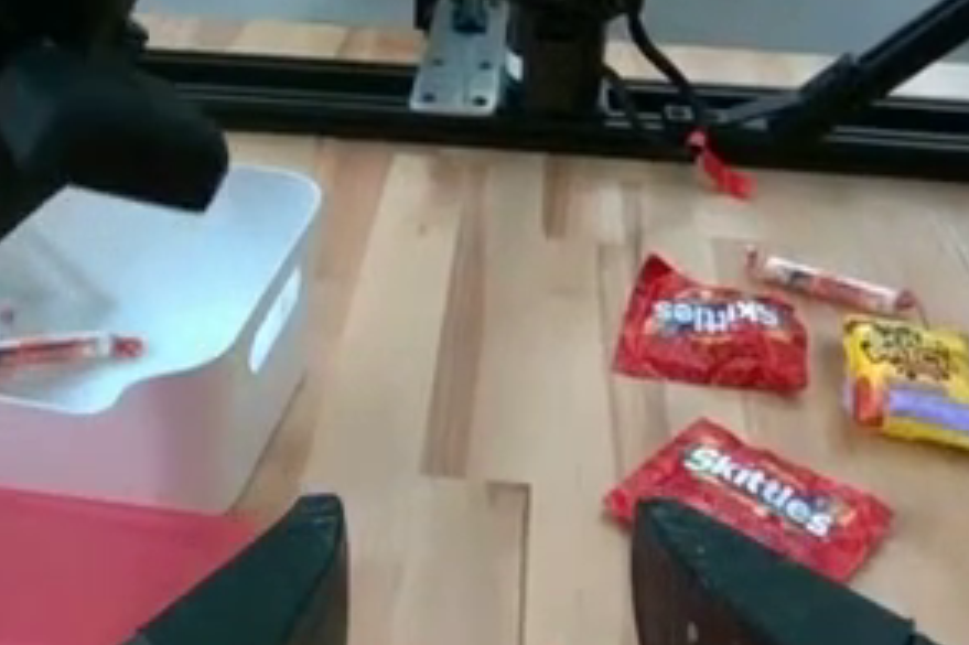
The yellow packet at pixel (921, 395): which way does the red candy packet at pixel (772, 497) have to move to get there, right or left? Right.
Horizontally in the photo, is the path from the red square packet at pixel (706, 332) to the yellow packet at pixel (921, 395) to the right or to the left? Right.
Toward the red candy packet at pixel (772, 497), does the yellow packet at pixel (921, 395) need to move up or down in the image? Down.
